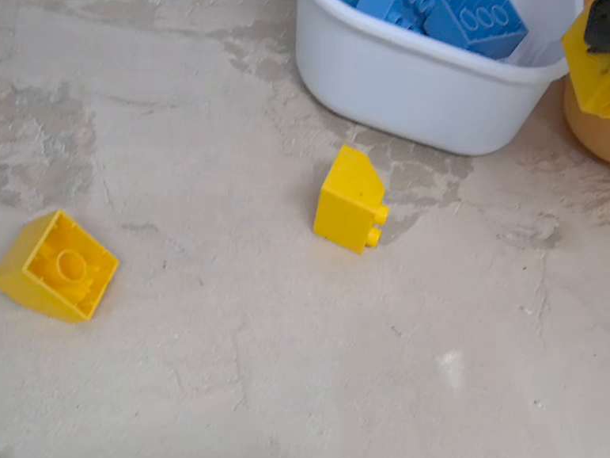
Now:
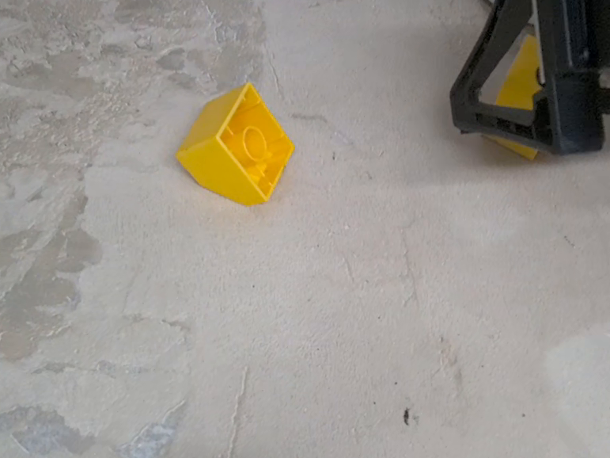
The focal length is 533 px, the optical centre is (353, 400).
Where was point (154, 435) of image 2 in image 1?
out of view
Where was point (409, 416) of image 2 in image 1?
out of view
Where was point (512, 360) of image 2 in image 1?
[340, 455]
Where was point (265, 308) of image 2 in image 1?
[89, 428]
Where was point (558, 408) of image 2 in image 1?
out of view
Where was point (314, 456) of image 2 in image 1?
out of view
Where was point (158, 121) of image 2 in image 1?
out of view
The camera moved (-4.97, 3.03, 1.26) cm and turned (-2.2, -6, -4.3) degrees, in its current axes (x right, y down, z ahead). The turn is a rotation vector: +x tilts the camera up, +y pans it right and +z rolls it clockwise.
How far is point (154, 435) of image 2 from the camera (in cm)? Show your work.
In image 1: out of view, so can't triangulate
Estimated depth ≈ 19.6 cm
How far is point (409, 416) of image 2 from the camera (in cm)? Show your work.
In image 1: out of view, so can't triangulate
Estimated depth ≈ 21.3 cm
